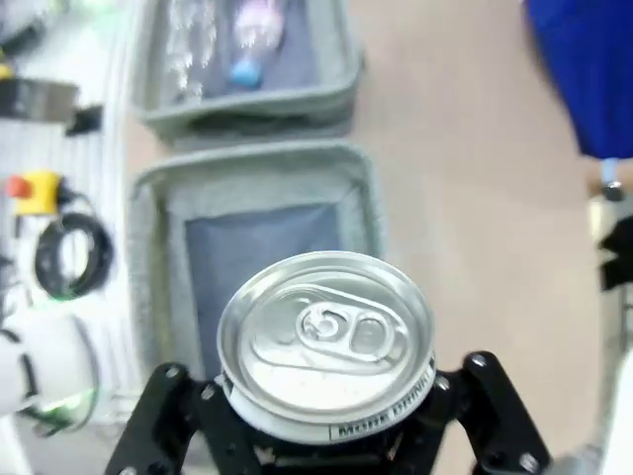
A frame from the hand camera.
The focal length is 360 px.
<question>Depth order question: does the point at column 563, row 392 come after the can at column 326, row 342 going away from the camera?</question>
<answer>Yep.</answer>
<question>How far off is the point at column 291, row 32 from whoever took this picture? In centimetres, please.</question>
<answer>39.5 cm, roughly.</answer>
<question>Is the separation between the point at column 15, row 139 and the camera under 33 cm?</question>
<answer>Nope.</answer>
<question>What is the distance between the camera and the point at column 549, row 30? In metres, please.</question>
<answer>0.352 m, roughly.</answer>
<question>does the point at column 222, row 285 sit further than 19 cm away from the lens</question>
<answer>Yep.</answer>
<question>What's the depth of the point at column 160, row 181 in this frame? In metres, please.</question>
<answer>Close to 0.319 m.</answer>
